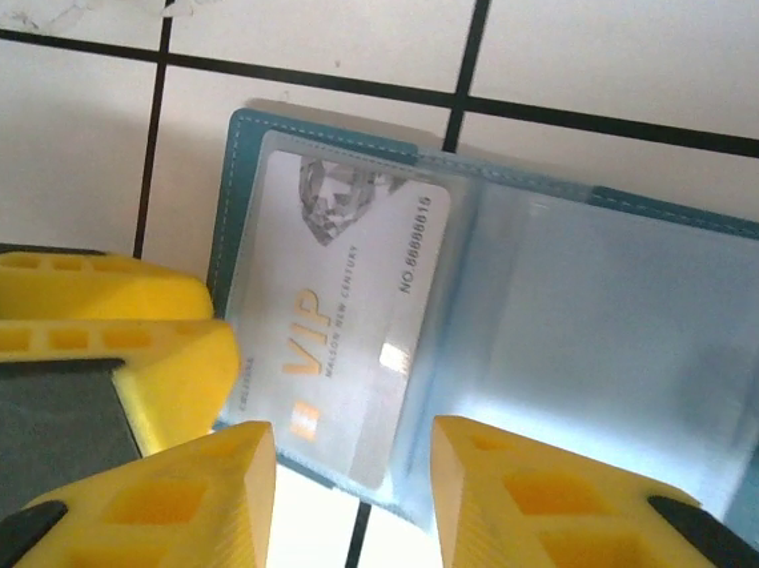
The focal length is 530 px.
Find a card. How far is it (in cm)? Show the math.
Location: (346, 238)
Edges: (292, 451), (360, 166)
Size in the image = sqrt((360 - 292)**2 + (451 - 166)**2) = 293 px
Physical size ~ 8.6 cm
Depth = focal length * physical size / size in the image = 530 * 8.6 / 293 = 15.6 cm
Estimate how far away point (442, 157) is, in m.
0.140
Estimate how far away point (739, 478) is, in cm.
11.9
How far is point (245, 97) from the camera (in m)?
0.162
